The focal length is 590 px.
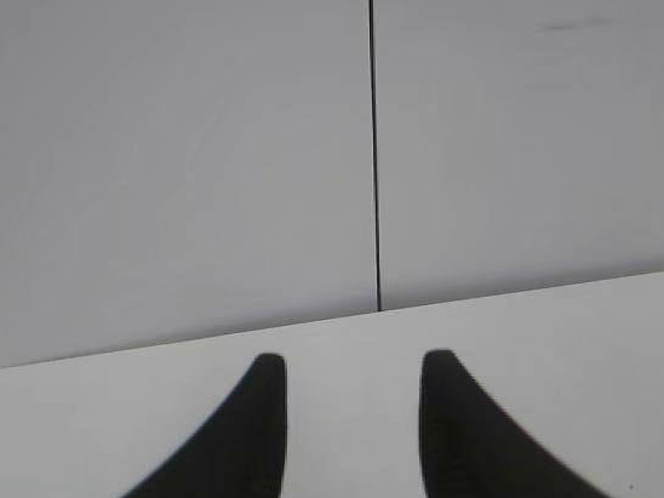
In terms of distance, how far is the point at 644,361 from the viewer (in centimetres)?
39.4

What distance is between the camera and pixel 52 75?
1.274 ft

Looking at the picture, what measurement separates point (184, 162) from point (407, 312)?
0.20 metres

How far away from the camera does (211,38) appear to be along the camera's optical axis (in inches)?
15.09

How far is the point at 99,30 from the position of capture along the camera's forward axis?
377 millimetres

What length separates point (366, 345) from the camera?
1.425ft

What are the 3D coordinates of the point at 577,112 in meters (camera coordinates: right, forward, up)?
(0.178, 0.429, 0.100)

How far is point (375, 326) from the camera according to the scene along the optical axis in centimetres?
44.8

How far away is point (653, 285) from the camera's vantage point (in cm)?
44.3

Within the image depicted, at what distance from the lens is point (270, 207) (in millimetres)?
445

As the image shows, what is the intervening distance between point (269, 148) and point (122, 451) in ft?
0.73

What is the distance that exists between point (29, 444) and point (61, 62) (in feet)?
0.82

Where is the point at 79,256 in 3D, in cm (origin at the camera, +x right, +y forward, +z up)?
(-18.9, 45.3, -0.5)

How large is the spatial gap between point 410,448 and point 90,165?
28.6 centimetres

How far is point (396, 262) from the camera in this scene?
1.570 ft

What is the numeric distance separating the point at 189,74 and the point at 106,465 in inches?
10.09

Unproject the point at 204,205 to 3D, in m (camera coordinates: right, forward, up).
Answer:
(-0.094, 0.441, 0.032)

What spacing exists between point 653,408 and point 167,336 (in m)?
0.35
